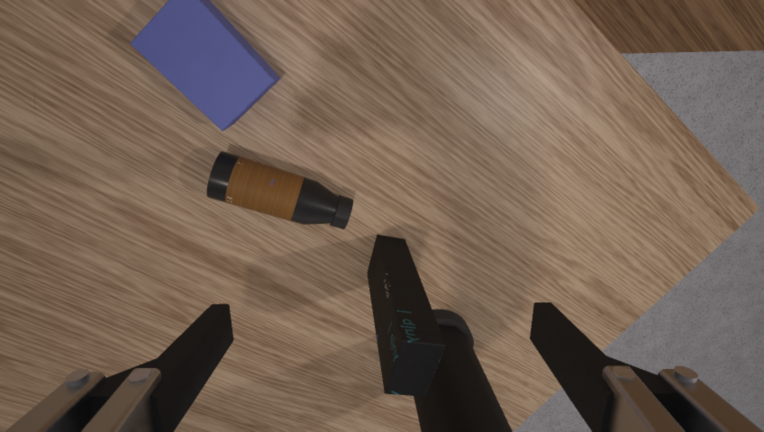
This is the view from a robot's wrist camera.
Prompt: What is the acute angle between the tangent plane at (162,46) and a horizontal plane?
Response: 0 deg

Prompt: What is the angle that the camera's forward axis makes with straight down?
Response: 24 deg

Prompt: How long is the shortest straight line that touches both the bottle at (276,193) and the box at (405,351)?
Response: 3.9 centimetres

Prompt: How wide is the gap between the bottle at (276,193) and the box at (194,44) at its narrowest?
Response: 2.1 centimetres

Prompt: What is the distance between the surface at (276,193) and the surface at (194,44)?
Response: 12.2 centimetres

